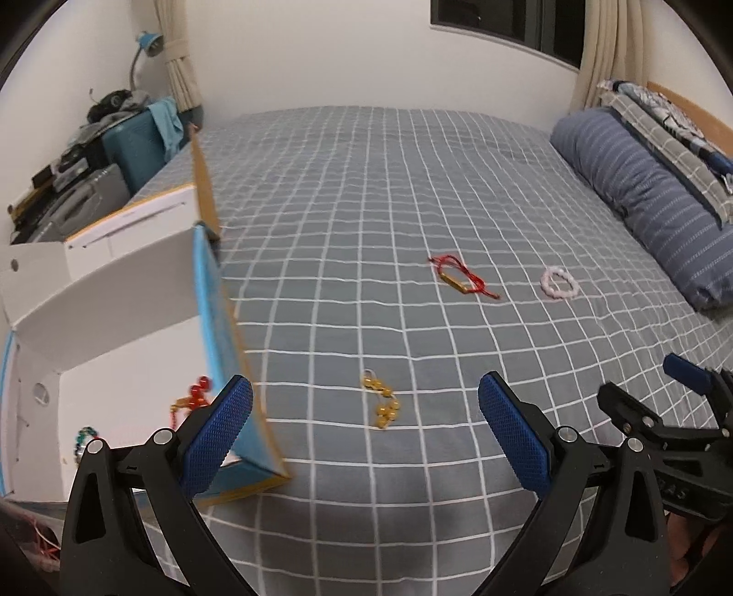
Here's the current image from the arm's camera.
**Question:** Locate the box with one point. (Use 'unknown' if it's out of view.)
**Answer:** (138, 321)

